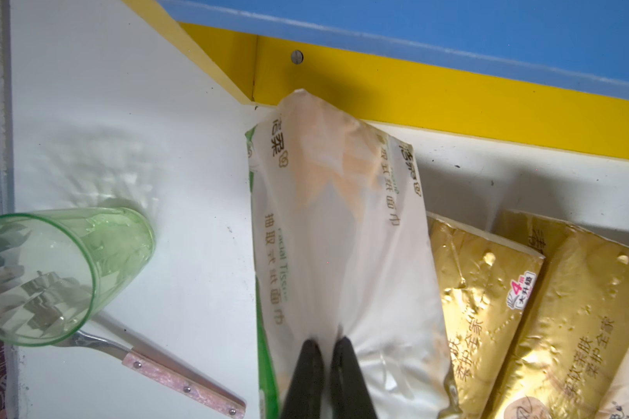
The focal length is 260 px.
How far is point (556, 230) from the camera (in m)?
0.184
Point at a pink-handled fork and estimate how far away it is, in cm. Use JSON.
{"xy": [185, 384], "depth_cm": 23.6}
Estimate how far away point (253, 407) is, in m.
0.254
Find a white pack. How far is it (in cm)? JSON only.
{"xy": [342, 235], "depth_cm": 9.9}
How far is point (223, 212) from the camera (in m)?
0.227
